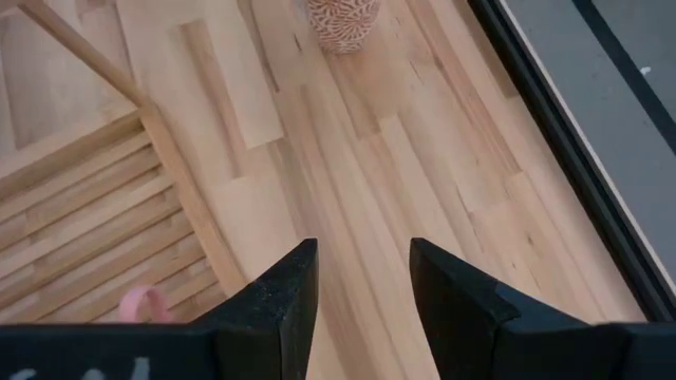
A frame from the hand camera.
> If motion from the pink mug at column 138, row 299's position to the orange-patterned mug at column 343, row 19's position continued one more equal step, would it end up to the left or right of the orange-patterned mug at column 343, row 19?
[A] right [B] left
A
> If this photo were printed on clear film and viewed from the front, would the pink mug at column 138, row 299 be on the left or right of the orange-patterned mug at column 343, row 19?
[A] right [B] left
B
